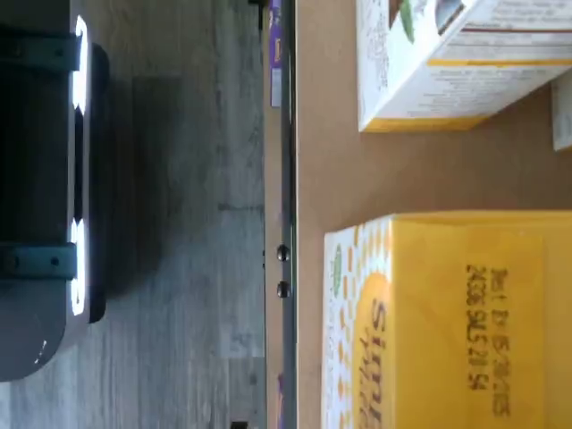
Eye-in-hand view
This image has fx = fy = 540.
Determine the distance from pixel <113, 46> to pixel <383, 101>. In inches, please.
Around 35.7 in.

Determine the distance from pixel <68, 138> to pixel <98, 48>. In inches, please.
Around 10.9 in.

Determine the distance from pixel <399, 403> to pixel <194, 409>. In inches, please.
Around 36.0 in.

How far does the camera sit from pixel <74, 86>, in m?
Around 0.647 m.

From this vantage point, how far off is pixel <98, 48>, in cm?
Around 84.9 cm.

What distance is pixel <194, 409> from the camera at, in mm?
Around 960 mm.

